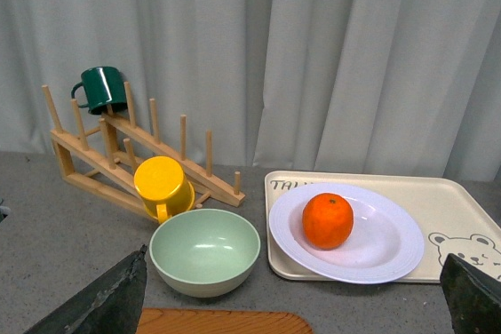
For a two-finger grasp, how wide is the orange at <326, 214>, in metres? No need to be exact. 0.07 metres
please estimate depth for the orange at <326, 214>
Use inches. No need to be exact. 19 inches
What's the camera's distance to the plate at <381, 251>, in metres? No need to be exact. 0.53 metres
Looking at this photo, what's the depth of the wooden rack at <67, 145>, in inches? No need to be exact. 23 inches
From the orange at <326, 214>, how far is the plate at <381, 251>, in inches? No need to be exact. 5 inches
